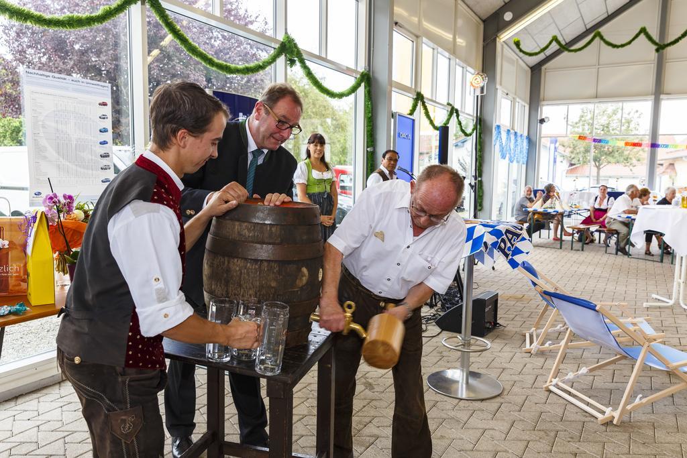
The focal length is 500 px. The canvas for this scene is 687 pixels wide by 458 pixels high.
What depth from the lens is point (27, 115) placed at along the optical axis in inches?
122

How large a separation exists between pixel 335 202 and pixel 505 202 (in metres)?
10.4

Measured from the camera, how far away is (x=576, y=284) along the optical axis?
6.79 meters

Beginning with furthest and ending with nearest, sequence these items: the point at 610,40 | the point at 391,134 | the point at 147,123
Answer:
the point at 610,40 > the point at 391,134 > the point at 147,123

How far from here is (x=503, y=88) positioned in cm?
1316

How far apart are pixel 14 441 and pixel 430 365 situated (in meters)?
2.66

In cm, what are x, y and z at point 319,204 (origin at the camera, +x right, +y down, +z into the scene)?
(-25, -25, 516)

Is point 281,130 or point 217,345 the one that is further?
point 281,130

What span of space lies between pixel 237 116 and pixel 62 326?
2892mm

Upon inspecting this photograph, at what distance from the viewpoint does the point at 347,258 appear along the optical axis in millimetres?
2271

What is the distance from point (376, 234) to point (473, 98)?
34.1ft

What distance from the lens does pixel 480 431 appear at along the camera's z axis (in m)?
2.81

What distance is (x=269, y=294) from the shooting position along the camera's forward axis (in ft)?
4.86

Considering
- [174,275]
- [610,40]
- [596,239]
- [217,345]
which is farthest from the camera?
[610,40]

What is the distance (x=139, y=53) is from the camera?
12.7 ft

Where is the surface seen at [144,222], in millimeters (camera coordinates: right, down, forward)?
(-458, -14, 1153)

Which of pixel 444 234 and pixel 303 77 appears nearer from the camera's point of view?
pixel 444 234

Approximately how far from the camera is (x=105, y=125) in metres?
3.57

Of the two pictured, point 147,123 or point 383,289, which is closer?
point 383,289

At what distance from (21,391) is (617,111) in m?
15.7

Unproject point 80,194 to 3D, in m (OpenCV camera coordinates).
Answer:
(-1.80, -0.24, 3.43)

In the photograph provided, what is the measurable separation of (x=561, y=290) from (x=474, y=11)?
948cm

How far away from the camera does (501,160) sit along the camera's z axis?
13.5m
